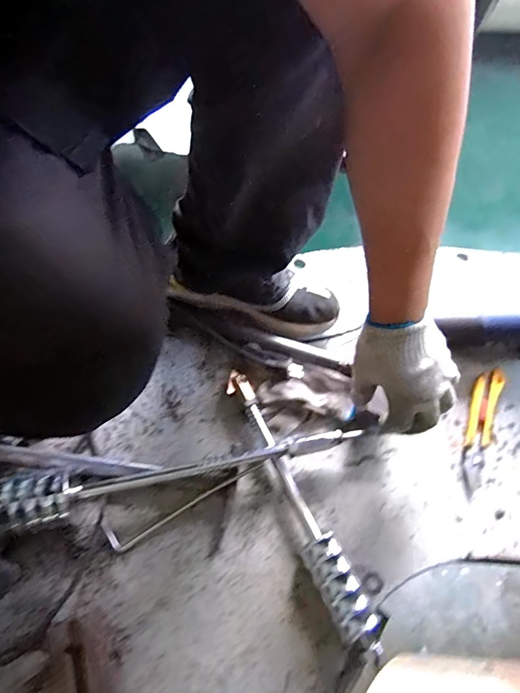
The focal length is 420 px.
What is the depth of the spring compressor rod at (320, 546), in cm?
50.6
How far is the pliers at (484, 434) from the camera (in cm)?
57.2
